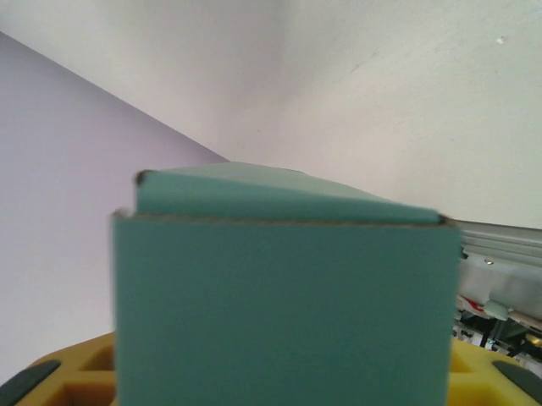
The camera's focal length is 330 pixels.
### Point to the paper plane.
no paper plane in this image

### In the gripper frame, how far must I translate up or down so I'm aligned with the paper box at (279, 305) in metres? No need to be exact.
0.04 up

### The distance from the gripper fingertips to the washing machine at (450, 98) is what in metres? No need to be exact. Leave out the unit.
washing machine not found

